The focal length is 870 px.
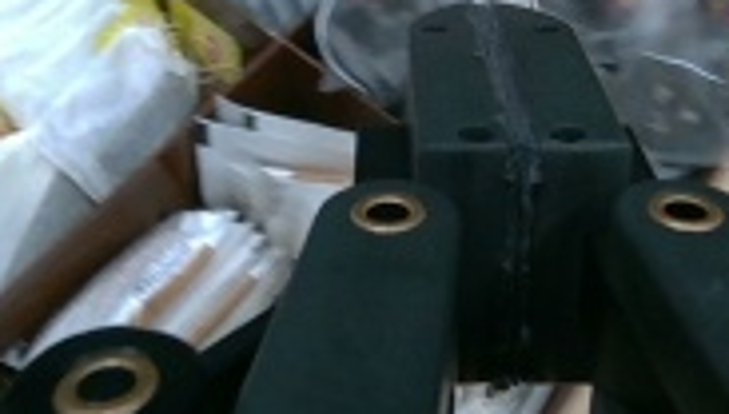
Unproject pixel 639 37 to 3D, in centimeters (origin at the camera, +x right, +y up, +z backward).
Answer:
(8.3, 5.1, -25.3)

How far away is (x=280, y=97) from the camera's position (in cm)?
26.7

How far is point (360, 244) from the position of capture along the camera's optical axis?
0.075 metres

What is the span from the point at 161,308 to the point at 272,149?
2.07 inches

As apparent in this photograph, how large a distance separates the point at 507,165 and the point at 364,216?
0.017 m

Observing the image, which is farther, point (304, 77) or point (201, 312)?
point (304, 77)

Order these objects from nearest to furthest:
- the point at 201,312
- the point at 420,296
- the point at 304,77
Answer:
1. the point at 420,296
2. the point at 201,312
3. the point at 304,77

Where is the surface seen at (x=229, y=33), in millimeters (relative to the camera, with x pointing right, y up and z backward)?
(-44, 57, -280)

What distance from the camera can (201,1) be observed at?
11.04 inches

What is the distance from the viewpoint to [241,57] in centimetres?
28.4

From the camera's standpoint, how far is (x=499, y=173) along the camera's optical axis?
88mm

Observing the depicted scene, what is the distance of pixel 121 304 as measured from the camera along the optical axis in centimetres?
22.8

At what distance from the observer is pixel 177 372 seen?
2.57 inches

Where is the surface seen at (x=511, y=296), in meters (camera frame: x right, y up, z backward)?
(0.016, -0.009, -0.092)

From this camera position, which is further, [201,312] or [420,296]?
[201,312]

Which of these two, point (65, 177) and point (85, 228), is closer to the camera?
point (85, 228)

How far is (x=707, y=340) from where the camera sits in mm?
62

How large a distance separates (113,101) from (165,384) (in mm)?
224

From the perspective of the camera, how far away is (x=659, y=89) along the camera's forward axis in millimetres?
246

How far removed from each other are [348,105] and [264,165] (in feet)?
0.101

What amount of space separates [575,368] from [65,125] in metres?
0.210

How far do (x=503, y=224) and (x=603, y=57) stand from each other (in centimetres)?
17.8

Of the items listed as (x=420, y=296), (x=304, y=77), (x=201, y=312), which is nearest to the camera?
(x=420, y=296)
